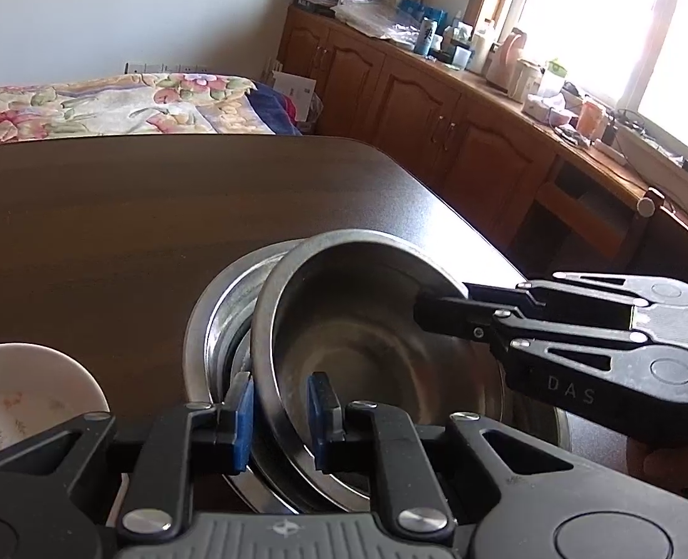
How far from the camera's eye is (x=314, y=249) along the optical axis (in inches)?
7.59

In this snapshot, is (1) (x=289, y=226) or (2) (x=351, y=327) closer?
(2) (x=351, y=327)

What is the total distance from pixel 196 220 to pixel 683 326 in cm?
31.0

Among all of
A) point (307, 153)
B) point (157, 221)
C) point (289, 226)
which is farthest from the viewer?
point (307, 153)

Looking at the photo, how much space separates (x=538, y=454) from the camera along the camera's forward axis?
0.271 feet

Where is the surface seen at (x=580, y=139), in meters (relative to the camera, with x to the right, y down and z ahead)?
(0.715, -0.409, 1.222)

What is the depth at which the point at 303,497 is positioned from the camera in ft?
0.416

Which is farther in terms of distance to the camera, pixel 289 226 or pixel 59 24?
pixel 59 24

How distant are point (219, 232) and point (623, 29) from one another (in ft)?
5.840

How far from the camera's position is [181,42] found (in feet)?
6.110

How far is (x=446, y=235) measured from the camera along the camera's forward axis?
438mm

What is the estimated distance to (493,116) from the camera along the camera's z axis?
1.328m

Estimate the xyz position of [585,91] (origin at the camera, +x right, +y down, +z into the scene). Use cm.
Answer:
(95.2, -71.2, 152.5)

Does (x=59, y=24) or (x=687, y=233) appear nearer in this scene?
(x=687, y=233)

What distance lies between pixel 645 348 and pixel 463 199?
1.379 m

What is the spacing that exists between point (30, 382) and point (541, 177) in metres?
1.328

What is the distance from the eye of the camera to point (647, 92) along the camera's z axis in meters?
1.332

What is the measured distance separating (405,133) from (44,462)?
1674mm

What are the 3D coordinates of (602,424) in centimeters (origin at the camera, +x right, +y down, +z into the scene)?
(9.7, 5.2, 14.7)

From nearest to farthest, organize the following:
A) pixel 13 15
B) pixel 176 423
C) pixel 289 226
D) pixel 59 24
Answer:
pixel 176 423 < pixel 289 226 < pixel 13 15 < pixel 59 24

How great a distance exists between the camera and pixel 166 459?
2.91 inches

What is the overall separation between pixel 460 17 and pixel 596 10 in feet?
1.998

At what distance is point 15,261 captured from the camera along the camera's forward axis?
23.3cm
